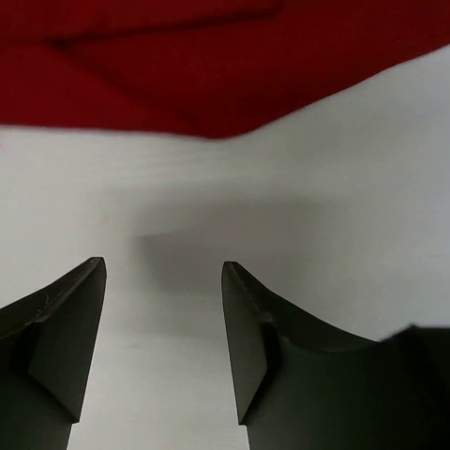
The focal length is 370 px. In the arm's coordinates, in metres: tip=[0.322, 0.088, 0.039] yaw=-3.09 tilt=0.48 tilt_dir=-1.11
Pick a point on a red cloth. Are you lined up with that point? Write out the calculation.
Red cloth: pixel (201, 67)
Going straight down, the gripper lands at: (175, 241)
Gap right in the picture ≈ 0.010 m
Gap up in the picture ≈ 0.076 m
Picture right, in the arm's axes = (cos(yaw), sin(yaw)) = (cos(-3.09), sin(-3.09)) = (-0.999, -0.052)
Picture up, in the arm's axes = (-sin(yaw), cos(yaw)) = (0.052, -0.999)
Move = gap right · picture right + gap up · picture up = 0.010 · (-0.999, -0.052) + 0.076 · (0.052, -0.999) = (-0.006, -0.076) m
Goal = tip + move = (0.322, 0.088) + (-0.006, -0.076) = (0.316, 0.012) m
Length of the move = √((-0.006)² + (-0.076)²) = 0.076 m
Lined up (within 0.02 m)? 0.076 ≥ 0.02, so no
